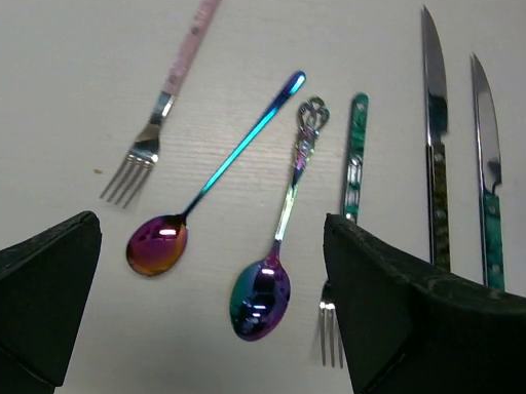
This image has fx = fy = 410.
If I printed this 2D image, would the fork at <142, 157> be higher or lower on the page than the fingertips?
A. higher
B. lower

A

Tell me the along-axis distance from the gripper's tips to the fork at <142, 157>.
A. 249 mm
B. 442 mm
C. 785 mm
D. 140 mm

D

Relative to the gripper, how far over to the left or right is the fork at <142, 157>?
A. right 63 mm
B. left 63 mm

B

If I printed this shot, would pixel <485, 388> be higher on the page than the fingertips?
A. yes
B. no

B

